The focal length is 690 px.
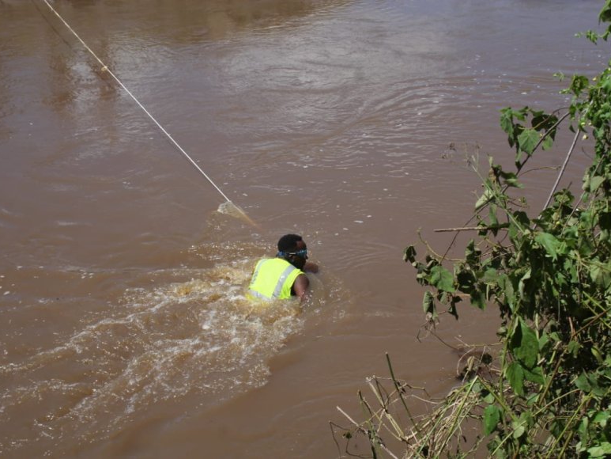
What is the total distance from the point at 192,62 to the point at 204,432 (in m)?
8.93

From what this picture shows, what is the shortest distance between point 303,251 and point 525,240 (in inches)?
137

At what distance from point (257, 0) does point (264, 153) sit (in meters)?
8.97

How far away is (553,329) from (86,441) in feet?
10.2

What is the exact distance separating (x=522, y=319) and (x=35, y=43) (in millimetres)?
13180

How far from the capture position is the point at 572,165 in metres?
8.01

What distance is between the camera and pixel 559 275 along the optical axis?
265 centimetres

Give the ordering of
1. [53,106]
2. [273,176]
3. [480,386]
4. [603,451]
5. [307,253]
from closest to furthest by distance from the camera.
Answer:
[603,451] → [480,386] → [307,253] → [273,176] → [53,106]

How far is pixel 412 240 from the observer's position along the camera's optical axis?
6756 millimetres

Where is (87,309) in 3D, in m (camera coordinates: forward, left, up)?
(5.88, 1.85, -0.67)

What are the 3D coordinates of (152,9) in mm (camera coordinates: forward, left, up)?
(15947, 3535, 5058)

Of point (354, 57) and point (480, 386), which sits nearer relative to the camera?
point (480, 386)

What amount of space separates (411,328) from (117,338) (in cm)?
234

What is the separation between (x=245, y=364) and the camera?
5190 millimetres

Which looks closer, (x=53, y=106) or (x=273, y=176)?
(x=273, y=176)

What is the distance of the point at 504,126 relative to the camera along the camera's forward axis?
3061mm

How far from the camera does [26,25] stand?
578 inches

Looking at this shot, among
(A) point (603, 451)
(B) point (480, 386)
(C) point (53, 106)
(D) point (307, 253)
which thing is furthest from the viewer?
(C) point (53, 106)

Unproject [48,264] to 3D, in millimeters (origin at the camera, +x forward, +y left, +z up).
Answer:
(6599, 2446, -335)

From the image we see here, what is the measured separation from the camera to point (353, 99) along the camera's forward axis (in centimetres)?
1016

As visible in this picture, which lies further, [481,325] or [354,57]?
[354,57]

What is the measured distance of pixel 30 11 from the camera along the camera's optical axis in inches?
619

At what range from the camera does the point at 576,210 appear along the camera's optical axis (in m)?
3.26
